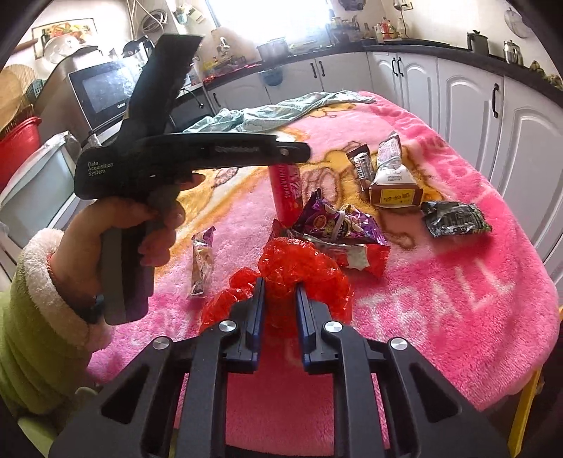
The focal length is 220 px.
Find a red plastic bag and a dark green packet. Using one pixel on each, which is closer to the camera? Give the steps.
Red plastic bag: pixel (288, 261), depth ≈ 12.6 cm
Dark green packet: pixel (444, 218), depth ≈ 16.5 cm
Comparison: 12.6 < 16.5
Closer: red plastic bag
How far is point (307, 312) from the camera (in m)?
0.09
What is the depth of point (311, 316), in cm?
8.8
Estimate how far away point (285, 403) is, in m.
0.12
